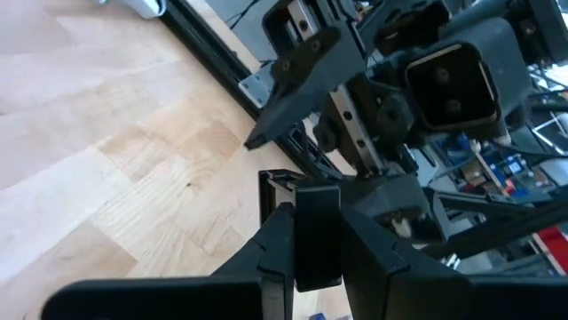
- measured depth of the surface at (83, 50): 28.6 centimeters.
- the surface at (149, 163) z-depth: 27.1 centimeters.
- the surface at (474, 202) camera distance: 43.0 centimeters.
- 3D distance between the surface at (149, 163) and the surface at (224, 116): 14.8 centimeters.
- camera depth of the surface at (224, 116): 39.7 centimeters.
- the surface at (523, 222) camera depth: 42.5 centimeters.
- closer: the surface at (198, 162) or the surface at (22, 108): The surface at (22, 108).
